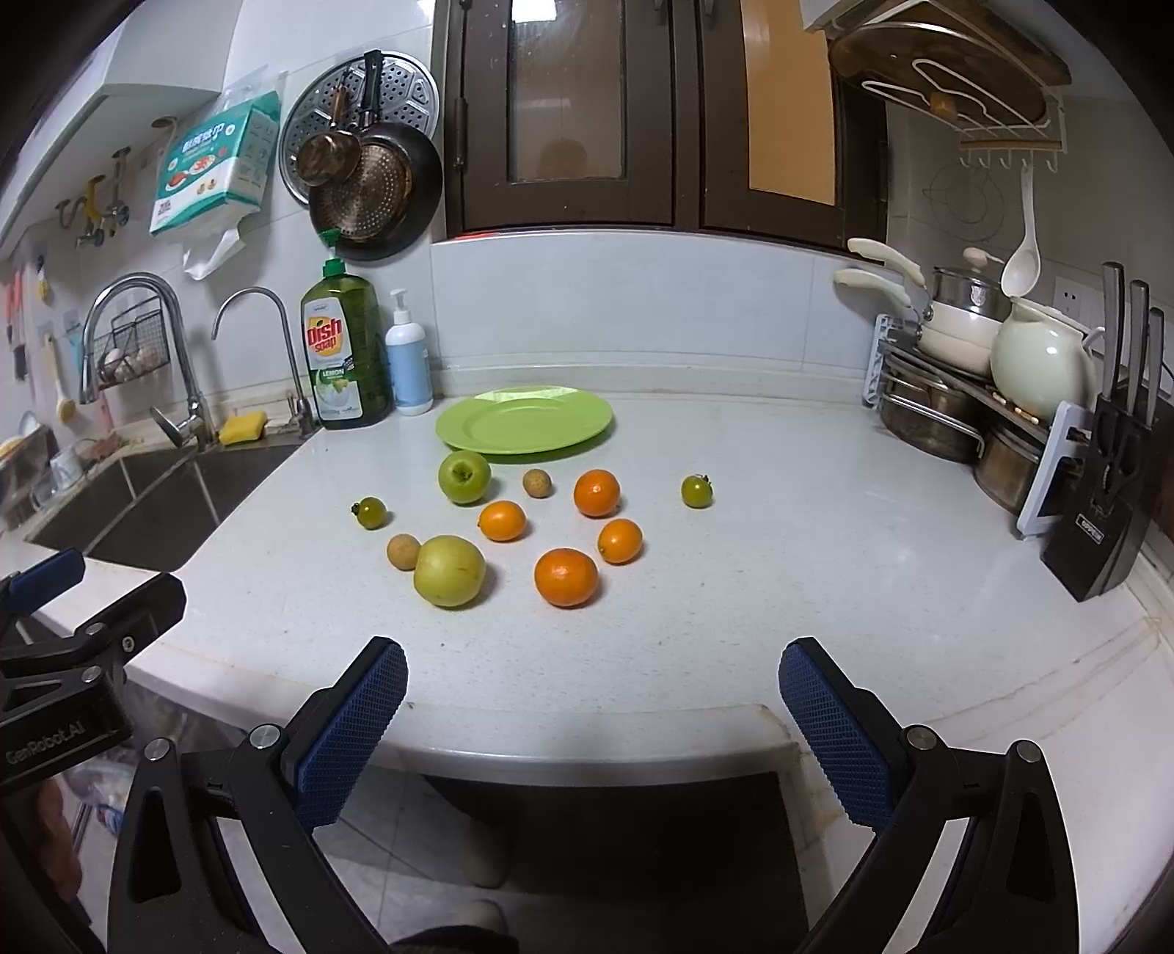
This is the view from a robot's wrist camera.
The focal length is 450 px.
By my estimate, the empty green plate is 23.0 in from the camera.
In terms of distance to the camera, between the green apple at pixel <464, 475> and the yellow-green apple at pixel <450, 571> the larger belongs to the green apple.
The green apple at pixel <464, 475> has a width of 2.0 in.
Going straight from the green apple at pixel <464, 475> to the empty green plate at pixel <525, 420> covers 8.0 in.
